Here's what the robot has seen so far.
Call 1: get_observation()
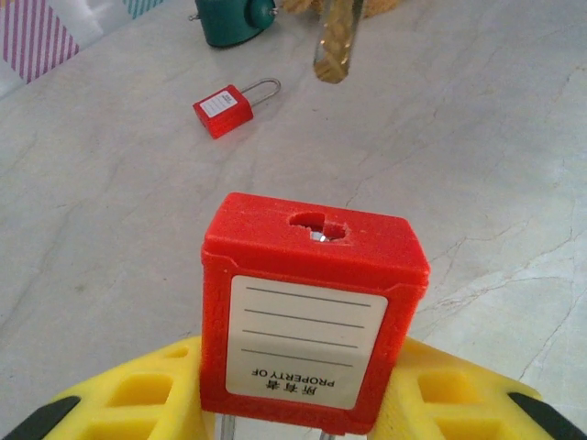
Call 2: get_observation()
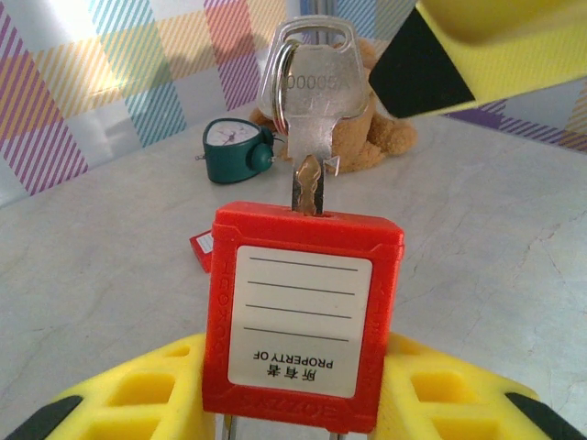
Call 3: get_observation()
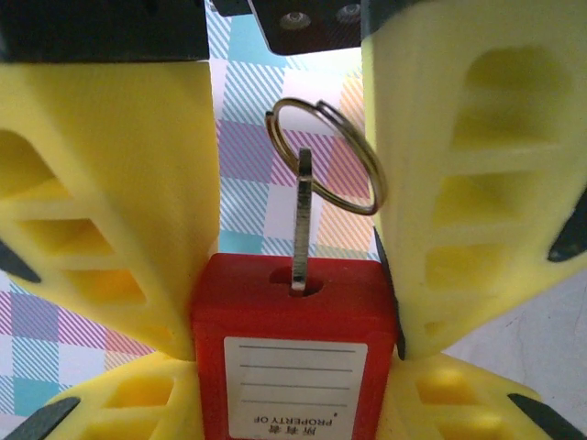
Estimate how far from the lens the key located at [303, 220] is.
approximately 0.072 m

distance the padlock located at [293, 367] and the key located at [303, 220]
approximately 0.028 m

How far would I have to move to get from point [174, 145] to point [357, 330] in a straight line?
approximately 0.046 m

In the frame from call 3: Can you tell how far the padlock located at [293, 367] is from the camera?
approximately 0.067 m

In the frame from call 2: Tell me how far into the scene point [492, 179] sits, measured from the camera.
approximately 0.431 m

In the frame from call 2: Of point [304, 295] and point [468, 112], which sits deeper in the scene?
point [468, 112]

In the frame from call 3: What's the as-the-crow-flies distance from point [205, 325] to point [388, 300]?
approximately 0.034 m

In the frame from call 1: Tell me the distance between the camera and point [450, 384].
approximately 0.070 m

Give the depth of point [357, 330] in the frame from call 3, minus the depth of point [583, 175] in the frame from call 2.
-0.355 m

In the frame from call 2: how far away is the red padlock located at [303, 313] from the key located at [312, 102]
approximately 0.045 m

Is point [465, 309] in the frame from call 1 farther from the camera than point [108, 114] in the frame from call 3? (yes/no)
yes

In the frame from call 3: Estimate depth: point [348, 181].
approximately 0.568 m

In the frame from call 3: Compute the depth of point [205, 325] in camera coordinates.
approximately 0.064 m

